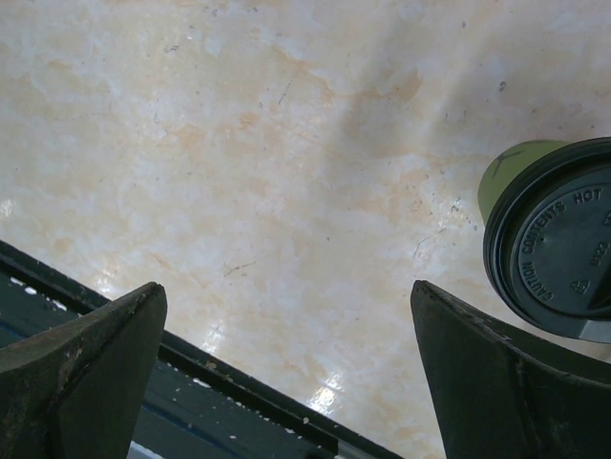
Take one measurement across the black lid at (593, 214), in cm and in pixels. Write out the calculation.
Actual span: about 8.5 cm
Edge pixels: (593, 140), (593, 339)
Span in the image = 339 - 140 = 199 px
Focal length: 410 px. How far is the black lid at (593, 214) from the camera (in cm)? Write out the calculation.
Distance = focal length * actual span / span in the image = 410 * 8.5 / 199 = 17.5 cm
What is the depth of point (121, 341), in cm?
10.9
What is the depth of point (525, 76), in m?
0.252
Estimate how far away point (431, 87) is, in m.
0.265
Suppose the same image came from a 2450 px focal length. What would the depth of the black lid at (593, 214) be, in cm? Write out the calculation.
Distance = focal length * actual span / span in the image = 2450 * 8.5 / 199 = 104.6 cm
